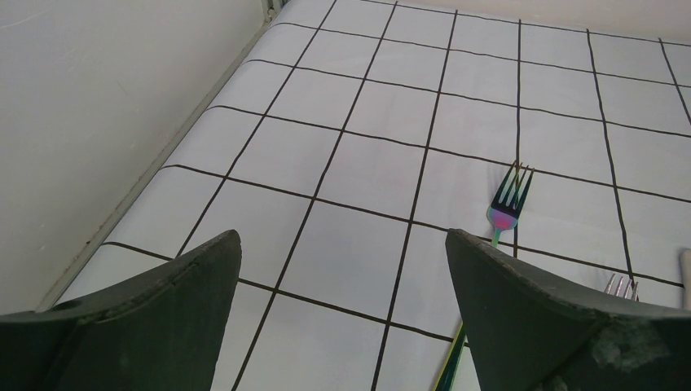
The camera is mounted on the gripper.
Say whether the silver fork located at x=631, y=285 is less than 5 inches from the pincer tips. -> nope
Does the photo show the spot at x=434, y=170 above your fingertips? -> Yep.
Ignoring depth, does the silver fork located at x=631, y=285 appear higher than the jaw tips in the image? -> Nope.
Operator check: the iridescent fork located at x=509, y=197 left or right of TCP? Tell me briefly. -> My answer: right.
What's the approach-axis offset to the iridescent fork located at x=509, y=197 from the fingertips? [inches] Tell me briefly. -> The iridescent fork located at x=509, y=197: 4.0 inches.
